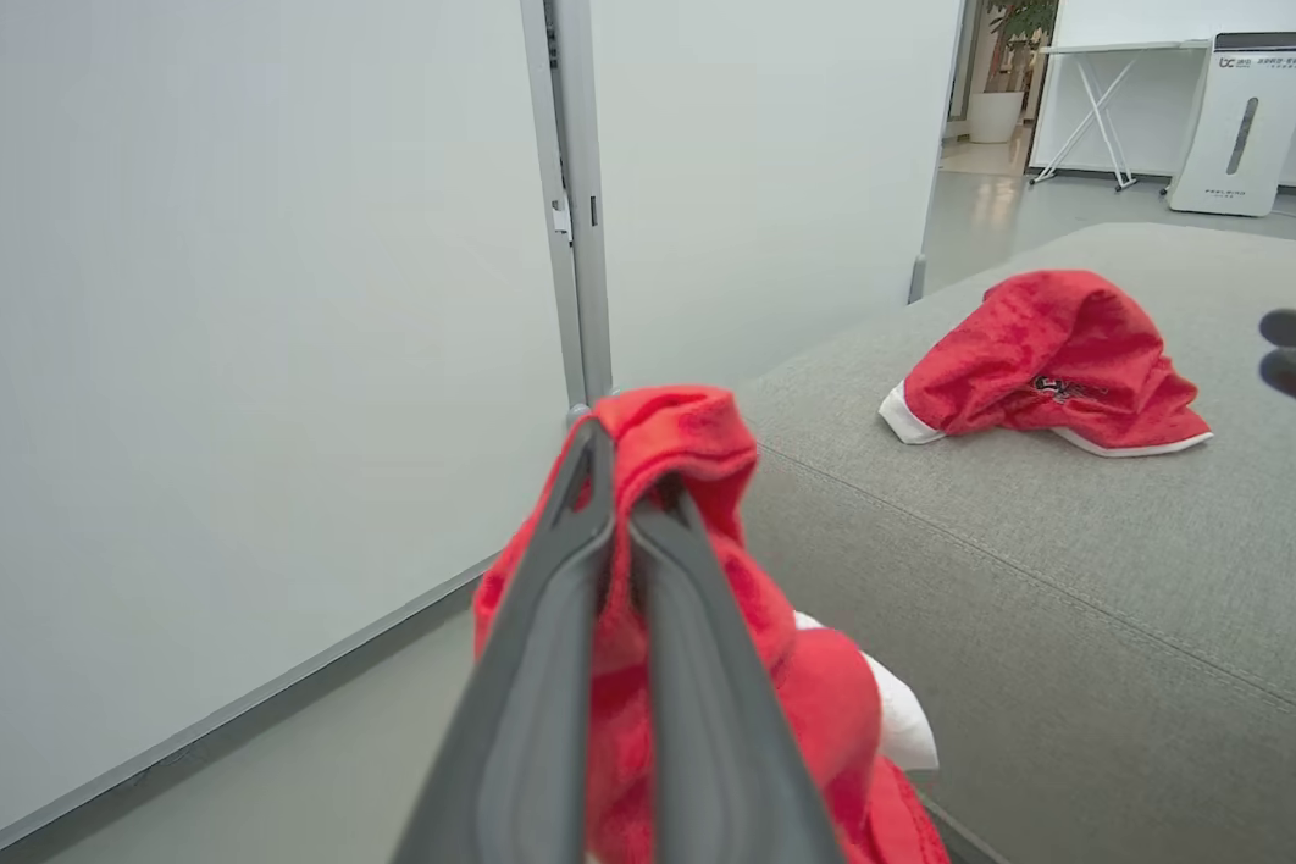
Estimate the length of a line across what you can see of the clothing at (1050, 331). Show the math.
Real size ~ 11.1 cm
Edge pixels: (1044, 428), (1054, 271)
Size in pixels = sqrt((1054 - 1044)**2 + (428 - 271)**2) = 157 px
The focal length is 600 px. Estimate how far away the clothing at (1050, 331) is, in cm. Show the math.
Distance = focal length * real size / size in pixels = 600 * 11.1 / 157 = 42.4 cm
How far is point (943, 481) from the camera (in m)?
0.425
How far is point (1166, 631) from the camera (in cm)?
31.7
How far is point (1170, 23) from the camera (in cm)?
260.9
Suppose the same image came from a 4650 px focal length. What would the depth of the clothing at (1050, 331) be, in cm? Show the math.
Distance = focal length * real size / size in pixels = 4650 * 11.1 / 157 = 328.8 cm
